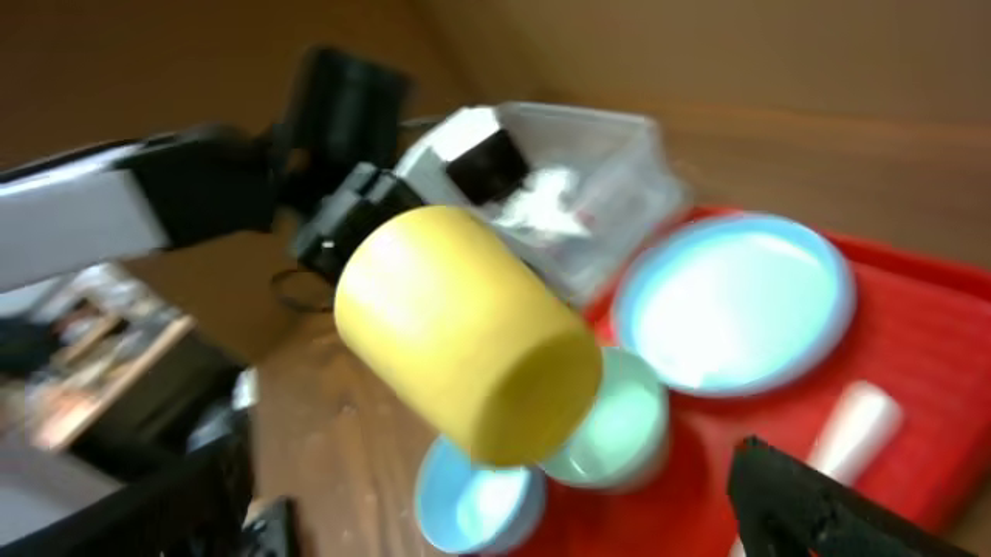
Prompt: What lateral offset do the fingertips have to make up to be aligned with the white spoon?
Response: Right: 236 millimetres.

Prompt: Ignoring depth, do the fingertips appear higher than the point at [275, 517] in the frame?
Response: Yes.

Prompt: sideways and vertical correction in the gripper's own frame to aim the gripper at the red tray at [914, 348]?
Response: Right: 281 millimetres, down: 110 millimetres.

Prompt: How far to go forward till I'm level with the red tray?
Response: 212 millimetres.

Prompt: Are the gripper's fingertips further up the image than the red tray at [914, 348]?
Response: No.

